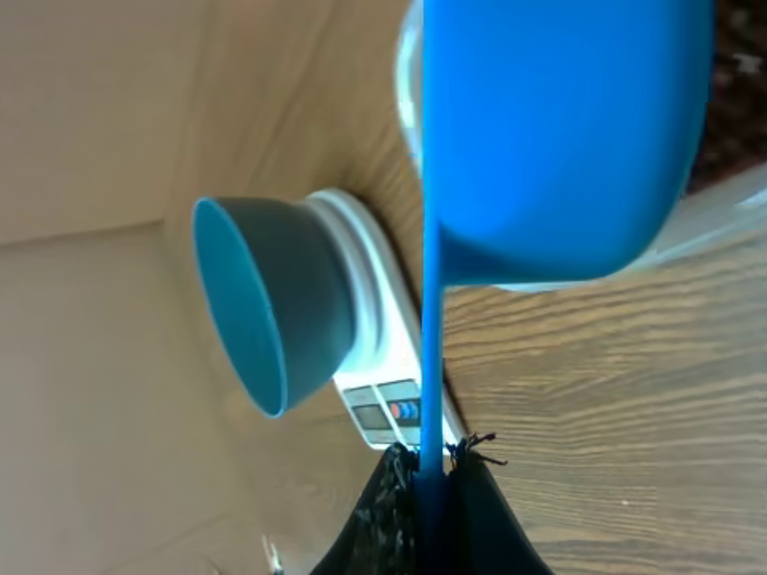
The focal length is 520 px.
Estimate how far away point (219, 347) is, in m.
0.95
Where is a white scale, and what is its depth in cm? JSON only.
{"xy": [379, 369], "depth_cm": 40.1}
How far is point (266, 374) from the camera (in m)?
0.43
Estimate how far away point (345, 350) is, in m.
0.37
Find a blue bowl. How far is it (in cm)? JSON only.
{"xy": [277, 288], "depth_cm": 31.5}
